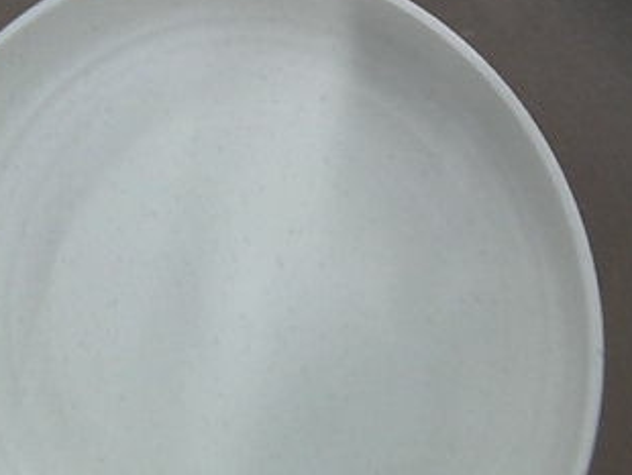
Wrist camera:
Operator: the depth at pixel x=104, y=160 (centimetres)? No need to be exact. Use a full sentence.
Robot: From the viewpoint of this photo, pixel x=104, y=160 is 26 cm away.
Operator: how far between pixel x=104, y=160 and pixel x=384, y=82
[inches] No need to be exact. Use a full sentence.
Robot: The real-world distance between pixel x=104, y=160 and pixel x=384, y=82 is approximately 3 in.
